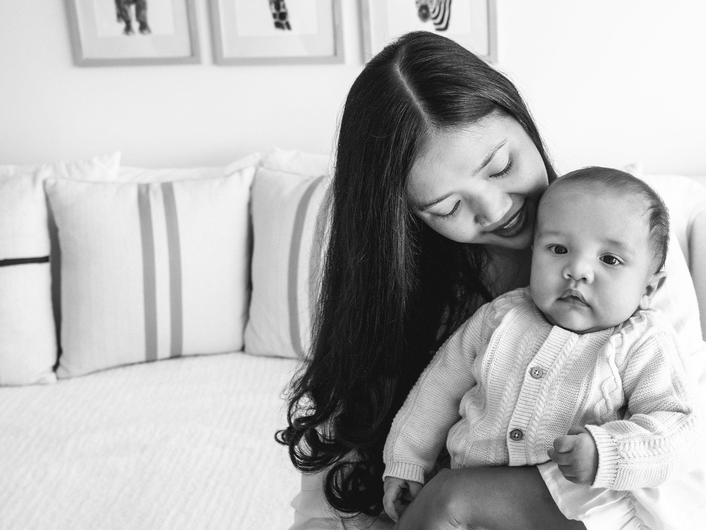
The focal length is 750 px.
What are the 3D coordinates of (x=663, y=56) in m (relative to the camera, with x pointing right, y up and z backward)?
(0.95, 0.64, -2.27)

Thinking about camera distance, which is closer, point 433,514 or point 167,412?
point 433,514

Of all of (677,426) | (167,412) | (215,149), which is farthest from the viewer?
(215,149)

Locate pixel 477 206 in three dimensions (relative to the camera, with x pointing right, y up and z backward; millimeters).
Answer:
(169, 79, -1009)

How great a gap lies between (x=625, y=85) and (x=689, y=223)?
0.55 m

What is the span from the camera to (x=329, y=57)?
250 centimetres

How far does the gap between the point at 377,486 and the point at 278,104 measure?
1.74 m

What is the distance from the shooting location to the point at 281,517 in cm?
167

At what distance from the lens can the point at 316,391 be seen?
1.17 m

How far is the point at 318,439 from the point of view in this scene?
1.18 m

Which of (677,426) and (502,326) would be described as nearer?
(677,426)

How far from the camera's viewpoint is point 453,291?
1158mm

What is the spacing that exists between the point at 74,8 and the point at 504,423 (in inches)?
90.5

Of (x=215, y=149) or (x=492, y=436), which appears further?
(x=215, y=149)

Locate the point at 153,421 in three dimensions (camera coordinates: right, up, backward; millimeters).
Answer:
(-536, -419, -2023)

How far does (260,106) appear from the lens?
2616 millimetres

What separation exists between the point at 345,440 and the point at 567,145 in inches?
63.7

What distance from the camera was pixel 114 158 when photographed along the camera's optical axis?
8.18ft

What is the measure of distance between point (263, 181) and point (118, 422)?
82 centimetres

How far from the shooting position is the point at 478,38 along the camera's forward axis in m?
2.38

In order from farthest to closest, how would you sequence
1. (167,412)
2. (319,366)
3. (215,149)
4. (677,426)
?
(215,149), (167,412), (319,366), (677,426)

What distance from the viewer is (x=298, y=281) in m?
2.21

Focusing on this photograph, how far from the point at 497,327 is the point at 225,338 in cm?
148
